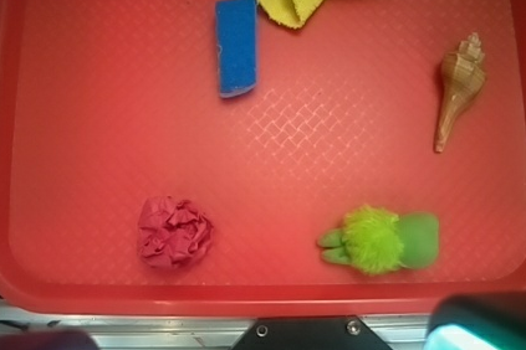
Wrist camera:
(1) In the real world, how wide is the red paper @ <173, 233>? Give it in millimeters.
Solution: 46 millimeters
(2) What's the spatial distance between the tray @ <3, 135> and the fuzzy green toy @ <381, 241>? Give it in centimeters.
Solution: 26.6 centimeters
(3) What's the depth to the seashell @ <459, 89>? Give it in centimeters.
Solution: 28.1 centimeters
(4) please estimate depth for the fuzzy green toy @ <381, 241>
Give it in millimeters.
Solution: 252 millimeters
